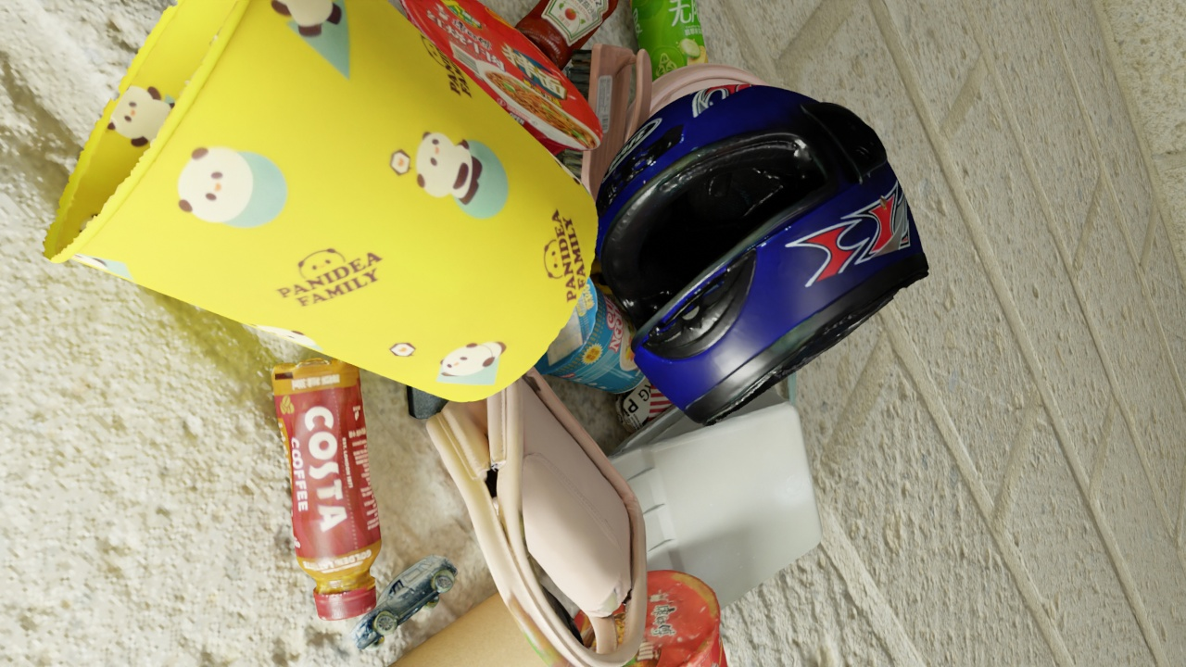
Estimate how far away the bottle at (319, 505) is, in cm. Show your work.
Endpoints: (313, 357), (349, 618)
Physical span ~ 18.1 cm
Apparent span = sqrt((349 - 313)**2 + (618 - 357)**2) = 263 px
Focal length ~ 850 px
Depth = focal length * physical span / apparent span = 850 * 18.1 / 263 = 58.5 cm
